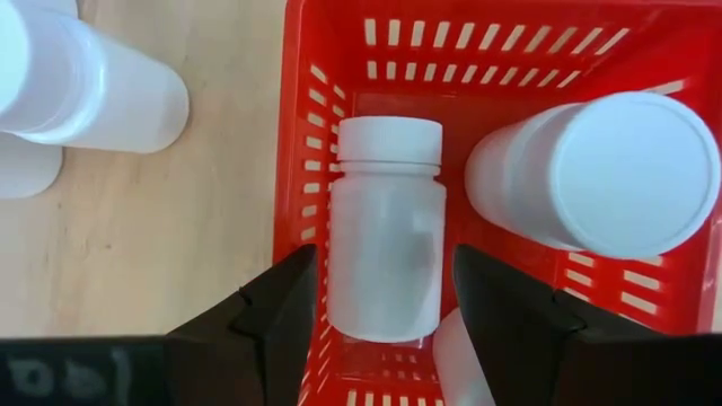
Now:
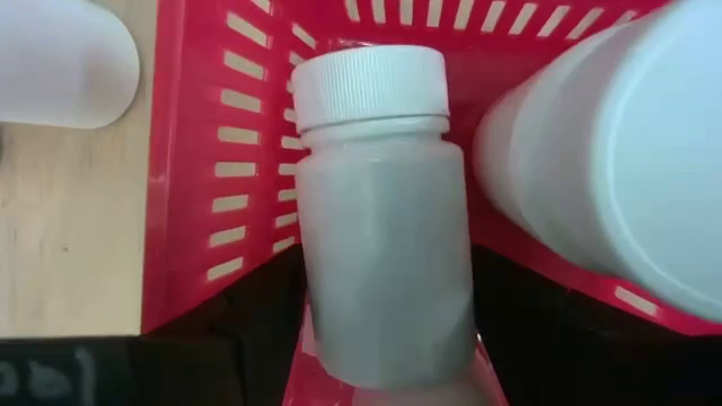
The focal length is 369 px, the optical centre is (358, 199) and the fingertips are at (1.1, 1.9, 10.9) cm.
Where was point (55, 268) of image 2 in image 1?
[97, 264]
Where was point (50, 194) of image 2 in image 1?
[101, 202]
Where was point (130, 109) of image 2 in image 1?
[178, 139]
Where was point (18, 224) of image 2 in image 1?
[69, 223]
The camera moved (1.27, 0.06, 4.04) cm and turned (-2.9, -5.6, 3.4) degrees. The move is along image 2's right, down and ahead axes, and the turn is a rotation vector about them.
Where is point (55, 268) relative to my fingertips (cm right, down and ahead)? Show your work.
Same point in image 1: (97, 264)
Lens distortion: small
Corrected for the turn = (97, 264) rotated by (2.9, 5.6, -3.4) degrees = (153, 255)
Disparity in x = 153 - 55 = 98 px
Pixels from centre = 153 - 358 = -205 px
Depth = (focal length · move right - pixels from centre · move ahead) / disparity = (369 · 1.27 - (-205) · 4.04) / 98 = (468.63 - (-828.2)) / 98 = 1296.83 / 98 = 13.2 cm
Right of the camera ≈ -11.0 cm
Down from the camera ≈ 2.5 cm
From the fingertips = (right, down, depth) - fingertips = (-11.0, 2.5, 13.2) - (1.1, 1.9, 10.9) = (-12.1, 0.6, 2.3) cm
If I closed now, would that point be between the fingertips? no
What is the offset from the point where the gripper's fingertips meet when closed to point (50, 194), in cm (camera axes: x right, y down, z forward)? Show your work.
Same point in image 1: (101, 202)
Lens distortion: small
Corrected for the turn = (101, 202) rotated by (2.9, 5.6, -3.4) degrees = (151, 197)
Disparity in x = 151 - 50 = 101 px
Pixels from centre = 151 - 358 = -207 px
Depth = (focal length · move right - pixels from centre · move ahead) / disparity = (369 · 1.27 - (-207) · 4.04) / 101 = (468.63 - (-836.28)) / 101 = 1304.91 / 101 = 12.9 cm
Right of the camera ≈ -11.0 cm
Down from the camera ≈ -0.2 cm
From the fingertips = (right, down, depth) - fingertips = (-11.0, -0.2, 12.9) - (1.1, 1.9, 10.9) = (-12.1, -2.1, 2.0) cm
If I closed now, would that point be between the fingertips? no
